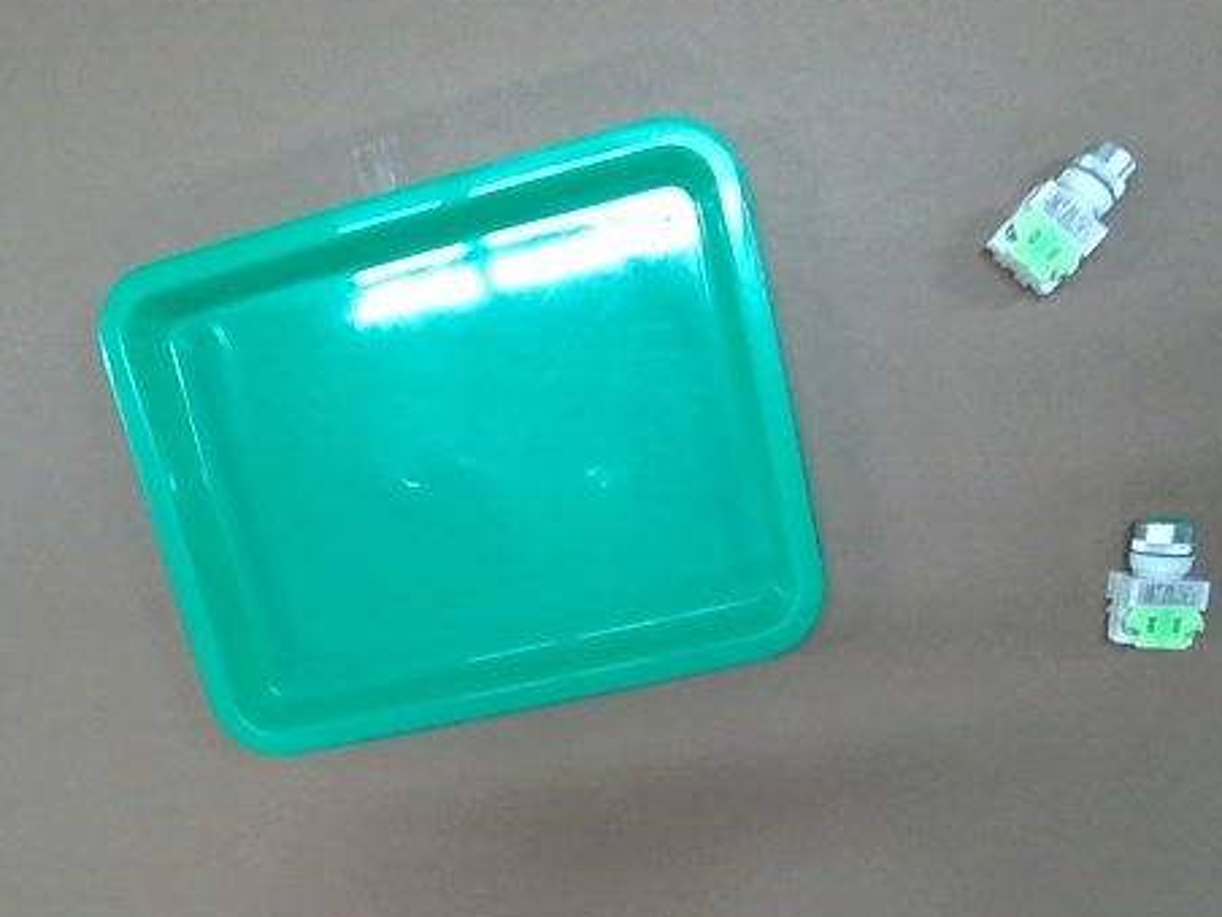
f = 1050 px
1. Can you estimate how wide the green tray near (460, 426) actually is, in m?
0.332 meters.
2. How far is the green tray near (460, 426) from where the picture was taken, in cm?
55.6 centimeters.
